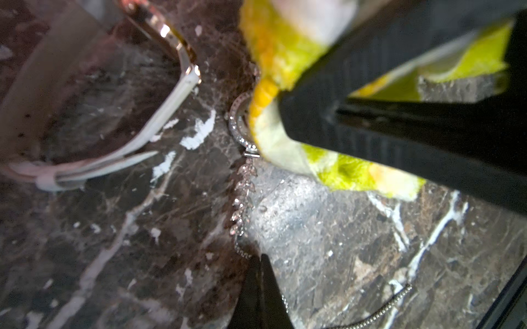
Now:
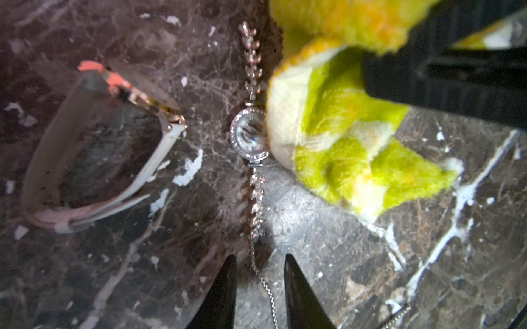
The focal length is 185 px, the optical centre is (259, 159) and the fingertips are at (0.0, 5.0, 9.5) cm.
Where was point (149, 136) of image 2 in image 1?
[155, 89]
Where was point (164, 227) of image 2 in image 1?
[169, 196]
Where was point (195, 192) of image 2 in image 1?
[205, 157]
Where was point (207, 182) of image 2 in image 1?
[219, 147]
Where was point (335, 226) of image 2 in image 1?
[346, 203]
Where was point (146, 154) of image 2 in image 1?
[152, 108]
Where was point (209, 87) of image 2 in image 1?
[226, 41]
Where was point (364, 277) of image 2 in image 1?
[371, 256]
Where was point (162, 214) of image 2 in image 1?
[166, 180]
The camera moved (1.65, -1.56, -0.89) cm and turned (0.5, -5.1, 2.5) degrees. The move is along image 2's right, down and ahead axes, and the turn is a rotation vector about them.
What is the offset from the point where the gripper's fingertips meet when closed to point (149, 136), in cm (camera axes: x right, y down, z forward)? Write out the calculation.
Match in image 1: (155, 89)
Lens distortion: small
Without the rotation = (155, 89) rotated by (-0.5, 5.1, -2.5) degrees = (173, 98)
Disparity in y = 98 - 136 = -38 px
Pixels from centre = 98 - 159 = -61 px
Depth = (focal length * move down - pixels from centre * move ahead) / disparity = (185 * (-1.56) - (-61) * (-0.89)) / (-38) = (-288.6 - 54.29) / (-38) = -342.89 / (-38) = 9.0 cm
Right of the camera = (x - centre x) * depth / focal length = (149 - 259) * 9.0 / 185 = -5.4 cm
Down from the camera = (y - centre y) * depth / focal length = (136 - 159) * 9.0 / 185 = -1.1 cm
From the fingertips = (right, down, depth) - fingertips = (-5.4, -1.1, 9.0) - (0.0, 5.0, 9.5) = (-5.4, -6.1, -0.5) cm
Would closing now pinch that exact spot? no
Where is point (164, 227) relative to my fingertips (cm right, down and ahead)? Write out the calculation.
Match in image 1: (169, 196)
Lens distortion: small
Without the rotation = (169, 196) rotated by (-0.5, 5.1, -2.5) degrees = (190, 200)
Disparity in y = 200 - 227 = -27 px
Pixels from centre = 200 - 159 = 41 px
Depth = (focal length * move down - pixels from centre * move ahead) / disparity = (185 * (-1.56) - 41 * (-0.89)) / (-27) = (-288.6 - (-36.49)) / (-27) = -252.11 / (-27) = 9.3 cm
Right of the camera: about -4.8 cm
Down from the camera: about 3.2 cm
From the fingertips = (right, down, depth) - fingertips = (-4.8, 3.2, 9.3) - (0.0, 5.0, 9.5) = (-4.8, -1.8, -0.2) cm
Would closing now pinch that exact spot? maybe
